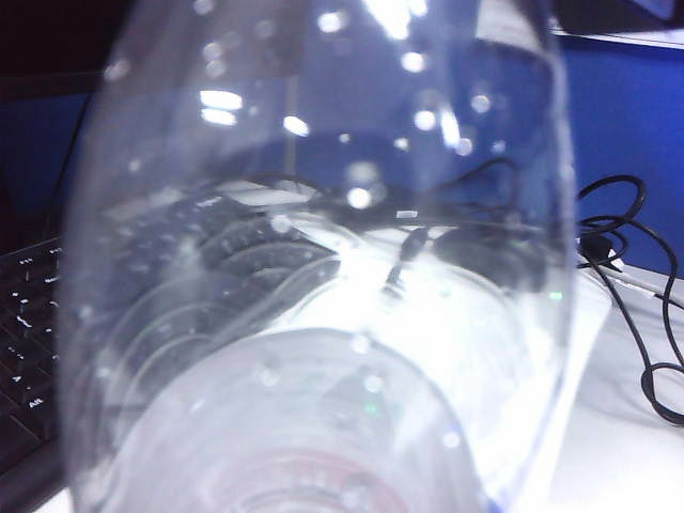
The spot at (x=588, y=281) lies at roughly 44 centimetres from the camera.
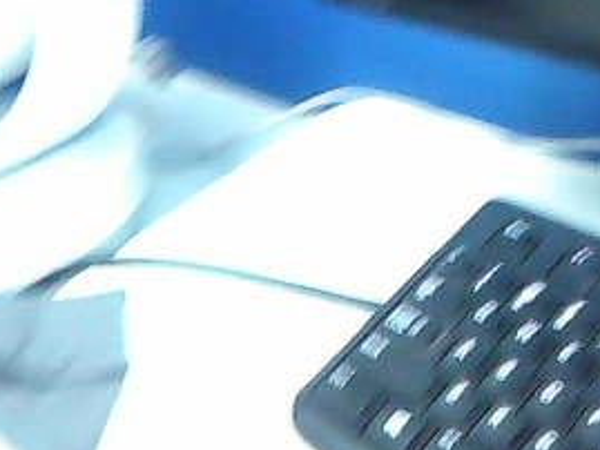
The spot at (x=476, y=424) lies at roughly 37 centimetres from the camera.
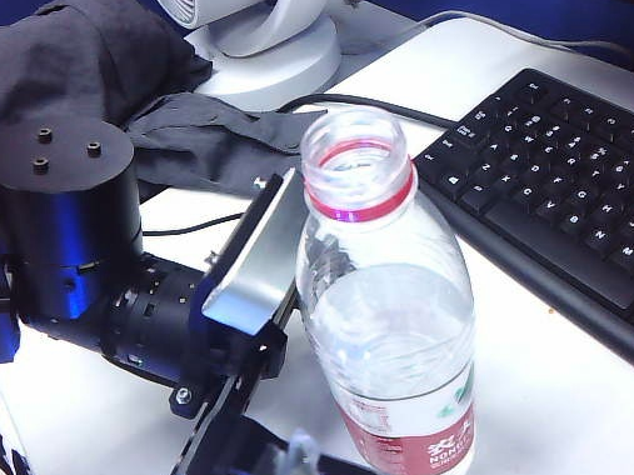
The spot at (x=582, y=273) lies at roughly 34 centimetres from the camera.
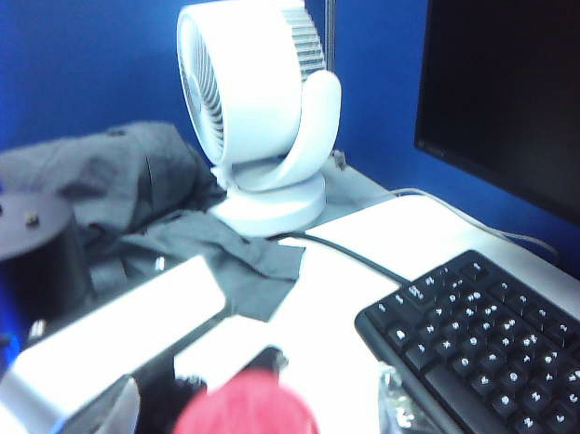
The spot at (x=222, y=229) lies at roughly 47 centimetres from the camera.
